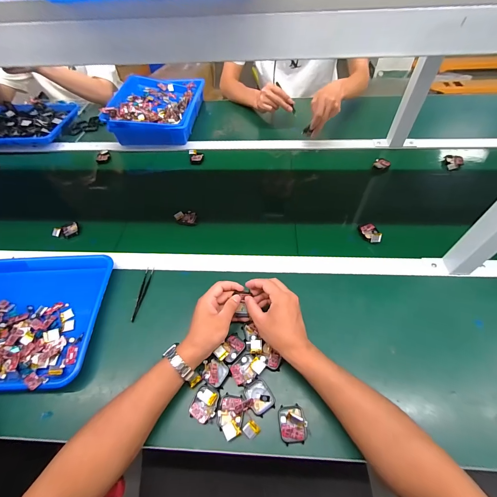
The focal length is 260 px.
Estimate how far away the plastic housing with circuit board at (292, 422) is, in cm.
38.7
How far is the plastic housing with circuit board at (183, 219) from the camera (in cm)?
64.9
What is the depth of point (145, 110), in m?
0.871
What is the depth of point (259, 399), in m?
0.410
